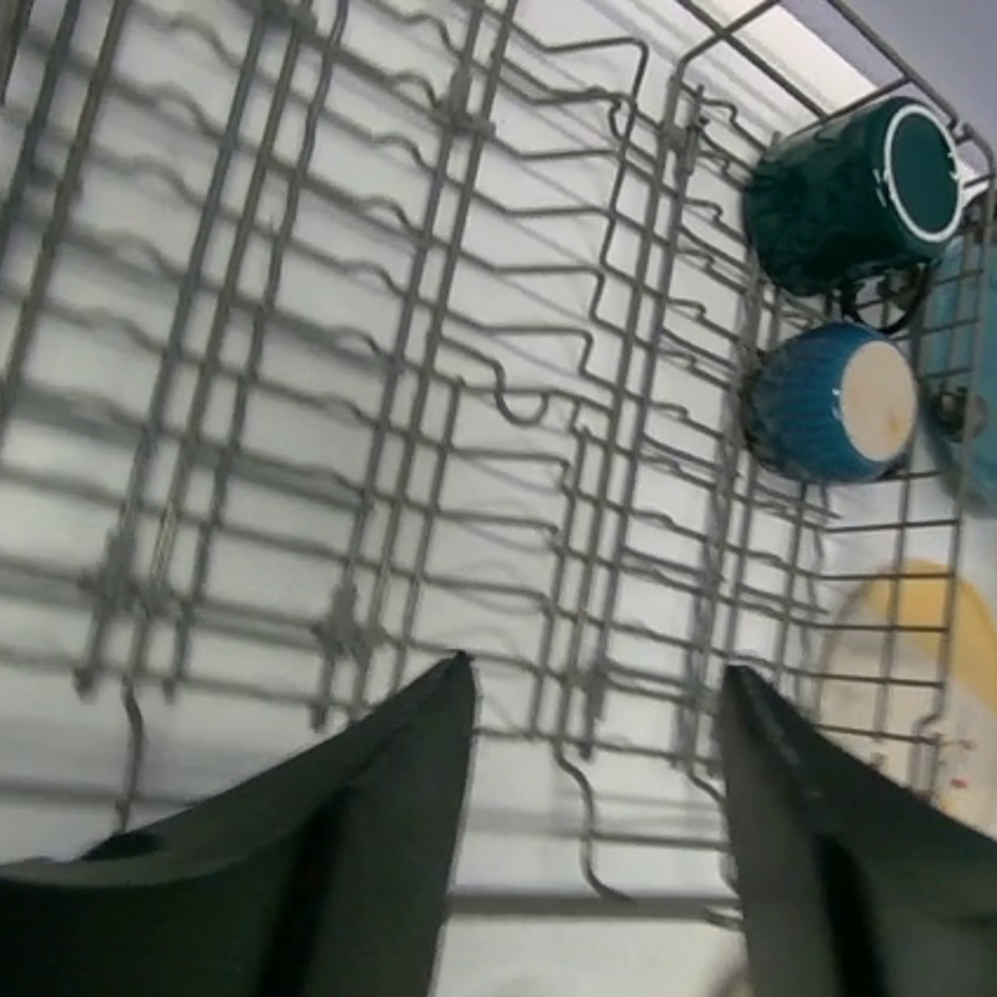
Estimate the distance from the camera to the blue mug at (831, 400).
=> around 18 inches
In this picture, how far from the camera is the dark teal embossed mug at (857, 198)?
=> around 18 inches
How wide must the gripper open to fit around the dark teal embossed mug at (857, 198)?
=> around 5 inches
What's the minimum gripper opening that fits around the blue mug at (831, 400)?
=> around 4 inches
